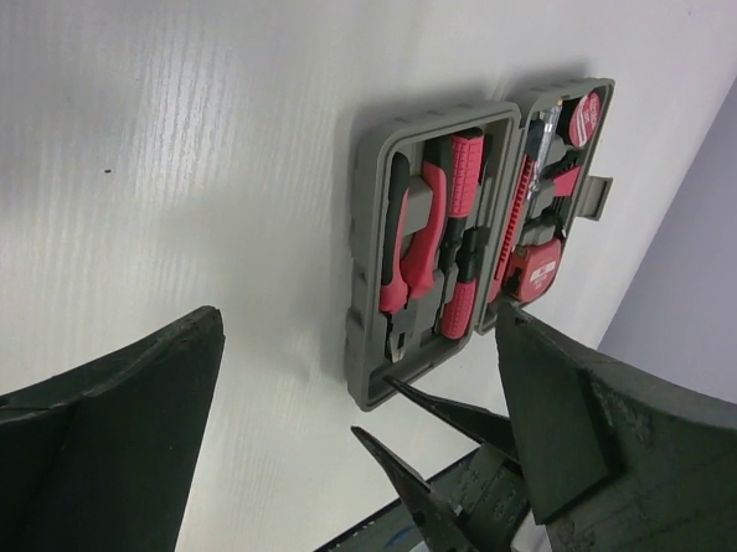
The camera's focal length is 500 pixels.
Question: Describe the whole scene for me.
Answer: An open grey tool case lies on a pale, shiny surface, with red and black hand tools fitted into both halves. Dark gripper parts reach in from the bottom of the picture, with thin pointed tips close to the near end of the case.

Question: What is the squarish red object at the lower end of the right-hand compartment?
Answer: A red tape measure

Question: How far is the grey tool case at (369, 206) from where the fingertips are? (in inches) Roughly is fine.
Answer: roughly 4 inches

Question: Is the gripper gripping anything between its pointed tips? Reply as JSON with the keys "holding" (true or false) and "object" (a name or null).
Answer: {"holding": false, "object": null}

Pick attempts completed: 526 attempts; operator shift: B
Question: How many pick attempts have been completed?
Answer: 526 attempts

